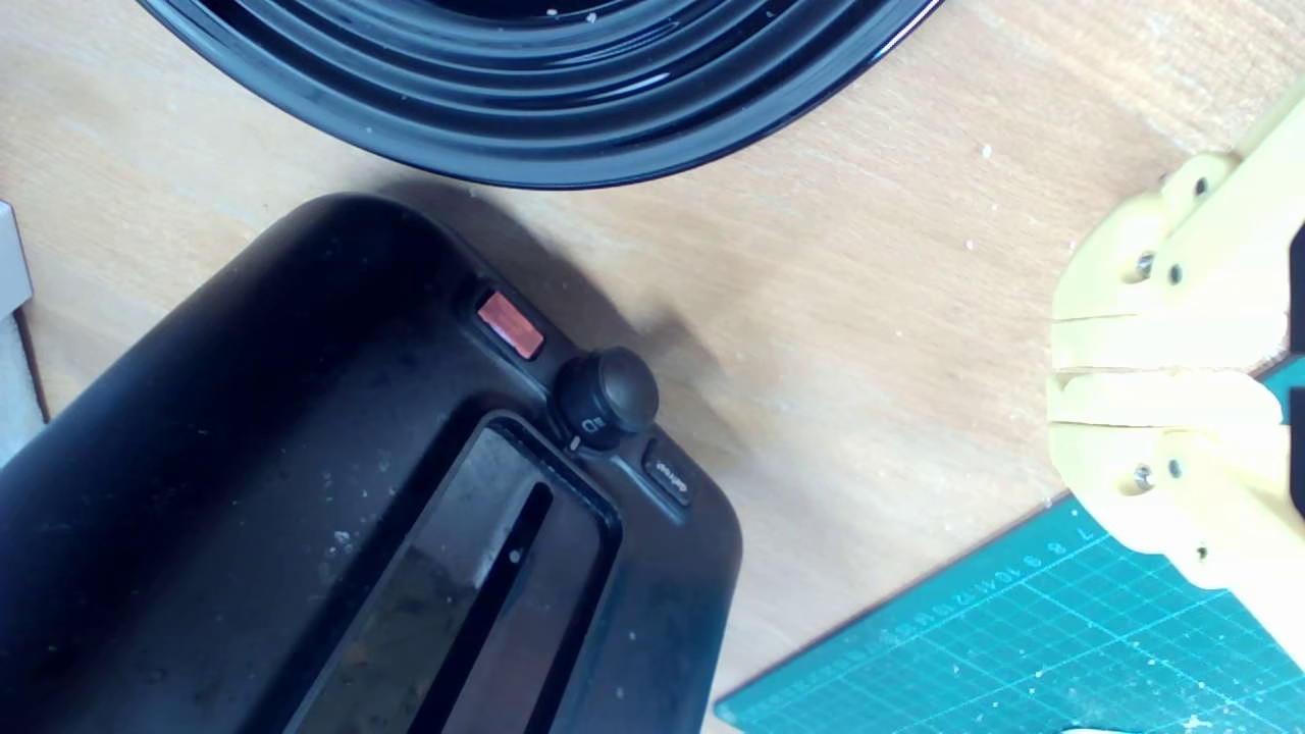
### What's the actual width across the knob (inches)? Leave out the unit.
1.5

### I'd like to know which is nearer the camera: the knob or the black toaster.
black toaster

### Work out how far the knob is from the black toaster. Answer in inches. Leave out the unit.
4.2

